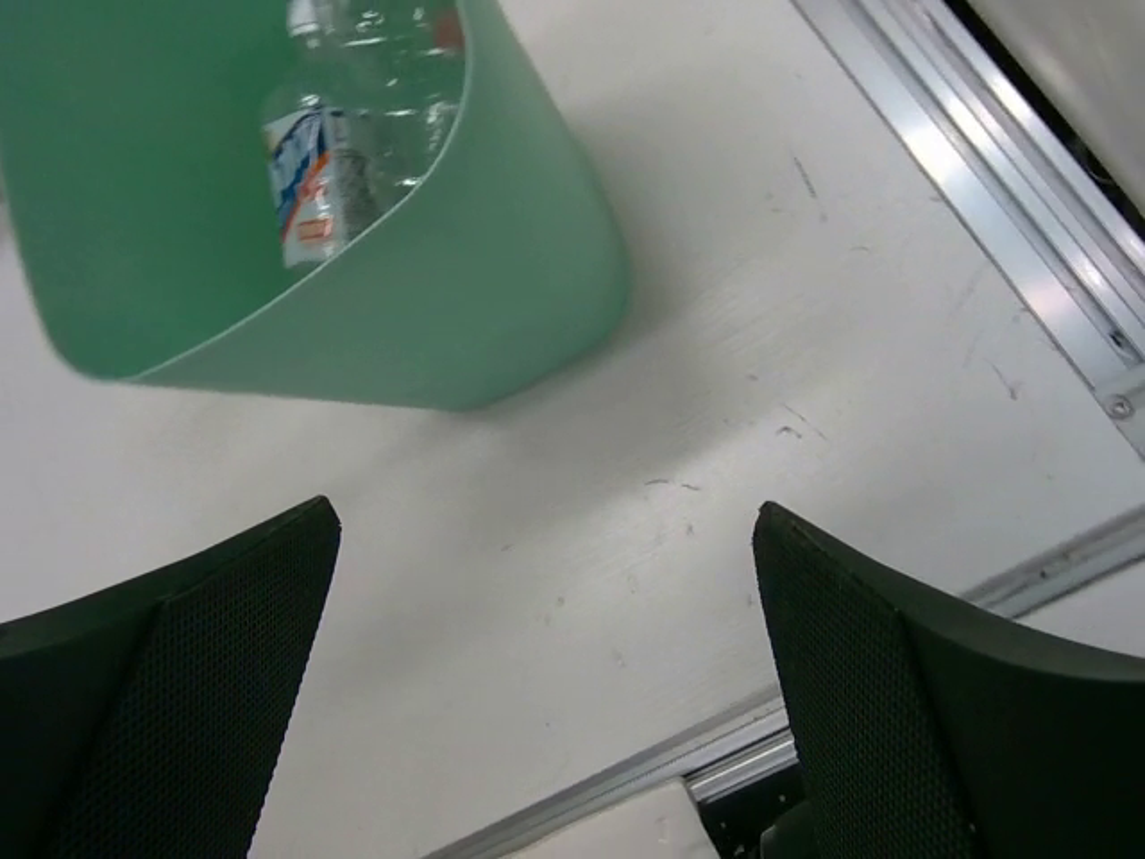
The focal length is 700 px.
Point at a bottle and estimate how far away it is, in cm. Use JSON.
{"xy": [328, 188], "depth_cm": 34.1}
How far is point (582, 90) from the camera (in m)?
0.478
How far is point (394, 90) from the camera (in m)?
0.378
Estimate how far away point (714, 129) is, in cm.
44.7
